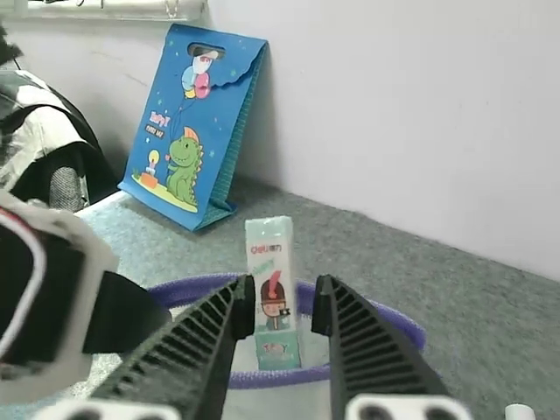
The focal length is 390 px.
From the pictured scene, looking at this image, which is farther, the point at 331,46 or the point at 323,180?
the point at 323,180

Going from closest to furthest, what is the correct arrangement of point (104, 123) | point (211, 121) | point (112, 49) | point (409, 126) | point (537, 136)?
point (537, 136) < point (409, 126) < point (211, 121) < point (112, 49) < point (104, 123)

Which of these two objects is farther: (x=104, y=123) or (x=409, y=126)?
(x=104, y=123)

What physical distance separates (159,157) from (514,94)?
1.493 ft

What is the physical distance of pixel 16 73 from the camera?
2.315 feet

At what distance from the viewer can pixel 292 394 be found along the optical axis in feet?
1.109

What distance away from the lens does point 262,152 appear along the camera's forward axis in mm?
601

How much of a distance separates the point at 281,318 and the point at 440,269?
36.7cm

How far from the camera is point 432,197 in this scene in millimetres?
462

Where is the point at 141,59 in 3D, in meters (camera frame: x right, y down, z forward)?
(-0.255, -0.261, 0.682)

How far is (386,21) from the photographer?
402 mm

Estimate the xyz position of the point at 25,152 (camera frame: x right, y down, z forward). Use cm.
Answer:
(-44.3, -9.7, 66.5)

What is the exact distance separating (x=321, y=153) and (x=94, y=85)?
559mm

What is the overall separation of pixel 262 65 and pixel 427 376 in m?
0.500

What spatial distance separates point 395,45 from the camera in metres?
0.408

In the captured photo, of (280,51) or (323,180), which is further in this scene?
(323,180)

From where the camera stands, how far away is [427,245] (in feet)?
1.566

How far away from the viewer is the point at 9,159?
2.216 ft

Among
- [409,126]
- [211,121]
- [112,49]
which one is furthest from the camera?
[112,49]

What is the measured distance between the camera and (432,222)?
0.476 m

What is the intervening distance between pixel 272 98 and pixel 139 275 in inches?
11.31

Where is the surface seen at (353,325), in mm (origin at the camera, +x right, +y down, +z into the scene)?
(16, 28, 96)

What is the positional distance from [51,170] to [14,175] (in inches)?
2.52
